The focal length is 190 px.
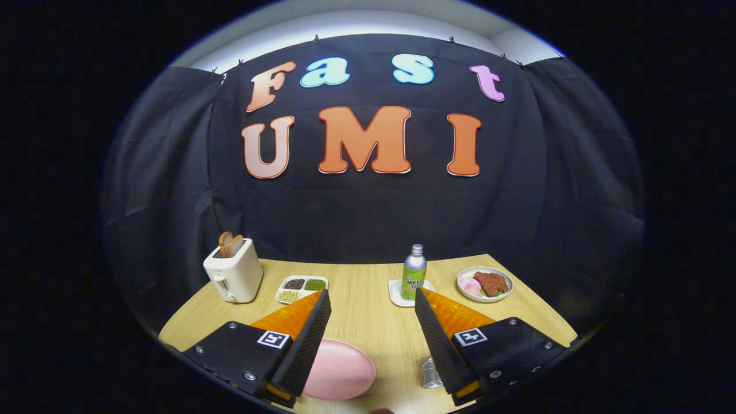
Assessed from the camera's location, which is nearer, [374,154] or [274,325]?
[274,325]

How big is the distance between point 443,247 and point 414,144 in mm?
532

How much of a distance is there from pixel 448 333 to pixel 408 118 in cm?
74.3

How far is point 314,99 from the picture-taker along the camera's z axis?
60.9 cm

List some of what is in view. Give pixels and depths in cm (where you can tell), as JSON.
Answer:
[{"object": "pink plate", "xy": [340, 371]}, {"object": "white toaster", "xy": [233, 276], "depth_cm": 39.0}, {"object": "green bottle", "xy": [413, 273], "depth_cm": 45.4}, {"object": "white coaster", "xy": [397, 292], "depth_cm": 53.0}]

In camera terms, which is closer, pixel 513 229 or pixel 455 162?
pixel 455 162

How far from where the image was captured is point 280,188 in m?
0.745

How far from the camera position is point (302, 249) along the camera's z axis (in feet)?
2.774

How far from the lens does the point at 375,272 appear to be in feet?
2.231

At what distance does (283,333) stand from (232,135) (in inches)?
40.29

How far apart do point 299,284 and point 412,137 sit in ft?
2.390

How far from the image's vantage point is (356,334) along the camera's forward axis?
1.200ft

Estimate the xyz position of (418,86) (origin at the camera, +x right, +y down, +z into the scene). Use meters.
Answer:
(0.181, -0.587, 0.569)

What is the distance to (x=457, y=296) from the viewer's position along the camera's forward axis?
0.476m

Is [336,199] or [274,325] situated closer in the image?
[274,325]

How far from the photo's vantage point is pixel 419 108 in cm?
60.8

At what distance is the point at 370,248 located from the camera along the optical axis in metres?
0.819

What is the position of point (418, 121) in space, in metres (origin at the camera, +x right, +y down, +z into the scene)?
(0.174, -0.413, 0.627)
